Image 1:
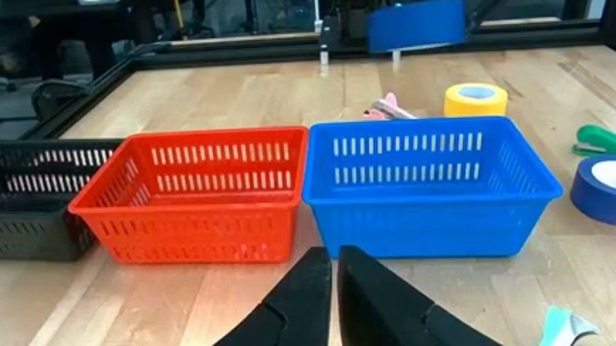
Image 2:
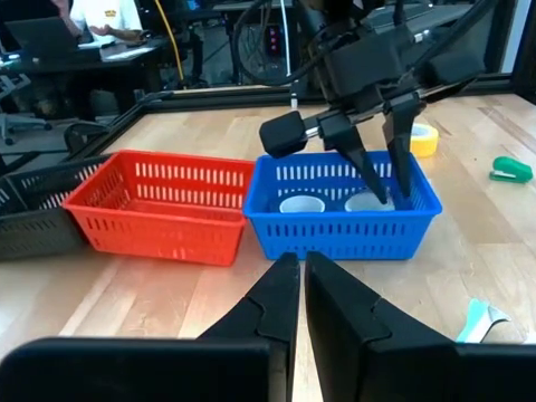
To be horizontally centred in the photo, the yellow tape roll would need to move left.
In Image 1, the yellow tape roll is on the right.
